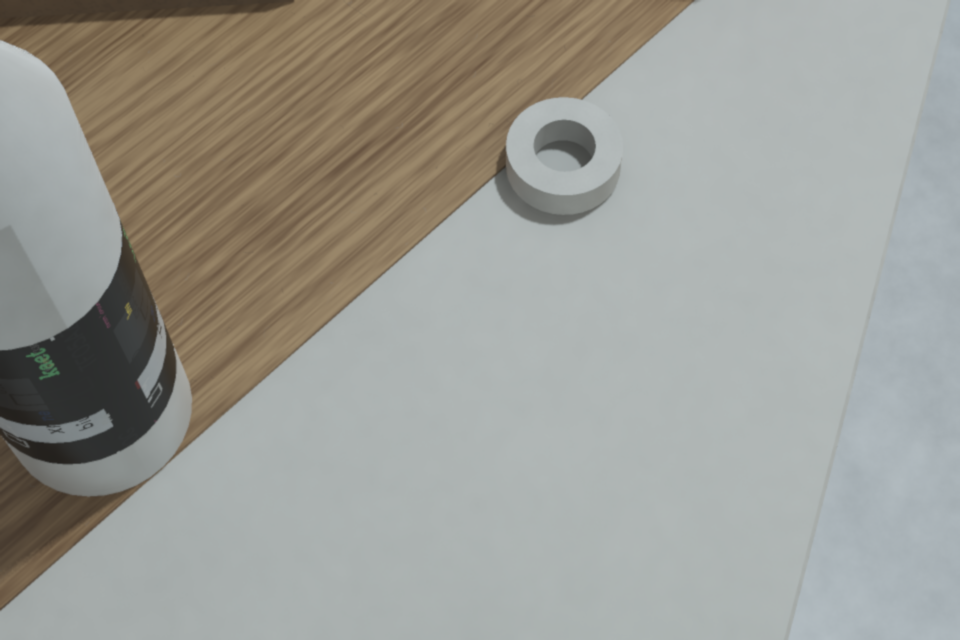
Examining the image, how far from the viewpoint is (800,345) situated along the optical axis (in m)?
0.751

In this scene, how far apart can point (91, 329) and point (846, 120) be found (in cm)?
42.4

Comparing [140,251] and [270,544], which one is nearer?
[270,544]

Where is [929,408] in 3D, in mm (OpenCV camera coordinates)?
(472, 93, 1598)

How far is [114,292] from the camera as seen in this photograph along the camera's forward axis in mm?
597

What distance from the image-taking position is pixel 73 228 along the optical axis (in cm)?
54.6

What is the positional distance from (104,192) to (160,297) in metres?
0.192

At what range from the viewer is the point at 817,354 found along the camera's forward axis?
0.748 m

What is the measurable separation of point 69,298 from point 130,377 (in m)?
0.082

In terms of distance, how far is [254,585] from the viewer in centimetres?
69.7

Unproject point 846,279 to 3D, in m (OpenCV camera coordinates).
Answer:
(0.185, -0.020, 0.767)

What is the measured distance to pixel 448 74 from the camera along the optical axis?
82.5cm

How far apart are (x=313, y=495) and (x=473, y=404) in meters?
0.088

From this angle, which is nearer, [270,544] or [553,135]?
[270,544]

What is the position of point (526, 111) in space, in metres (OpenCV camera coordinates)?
(0.024, -0.108, 0.790)

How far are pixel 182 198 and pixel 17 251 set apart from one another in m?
0.266

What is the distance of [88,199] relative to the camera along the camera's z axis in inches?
21.74

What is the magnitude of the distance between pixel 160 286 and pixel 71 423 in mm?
138

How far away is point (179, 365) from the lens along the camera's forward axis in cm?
71.3

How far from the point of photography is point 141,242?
30.65 inches
